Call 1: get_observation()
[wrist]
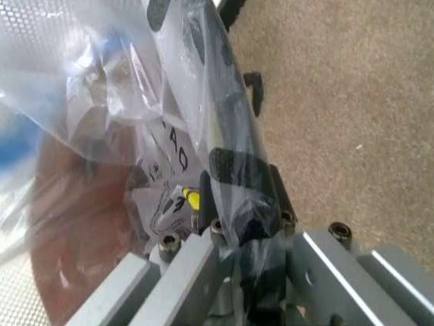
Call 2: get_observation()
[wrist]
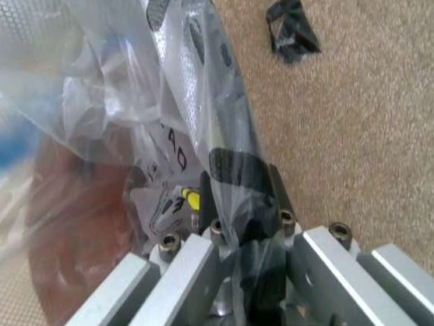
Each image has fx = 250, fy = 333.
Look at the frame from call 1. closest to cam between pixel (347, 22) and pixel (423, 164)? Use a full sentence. Comparing pixel (347, 22) with pixel (423, 164), the nearer to the camera is pixel (423, 164).
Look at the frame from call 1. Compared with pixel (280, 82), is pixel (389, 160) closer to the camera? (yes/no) yes
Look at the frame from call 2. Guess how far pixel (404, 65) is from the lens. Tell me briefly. The camera sees pixel (404, 65) at a depth of 27.2cm.
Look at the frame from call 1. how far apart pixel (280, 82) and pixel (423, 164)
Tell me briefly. The distance from pixel (280, 82) to pixel (423, 164) is 21.6cm.
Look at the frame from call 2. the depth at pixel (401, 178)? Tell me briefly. Pixel (401, 178) is at a depth of 26.9cm.
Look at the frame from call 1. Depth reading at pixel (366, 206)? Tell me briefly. The distance from the camera to pixel (366, 206) is 34.7cm.
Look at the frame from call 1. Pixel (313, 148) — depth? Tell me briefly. The camera is separated from pixel (313, 148) by 39.6cm.
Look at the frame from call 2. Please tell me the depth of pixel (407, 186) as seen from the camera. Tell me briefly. Pixel (407, 186) appears at a camera distance of 26.6cm.
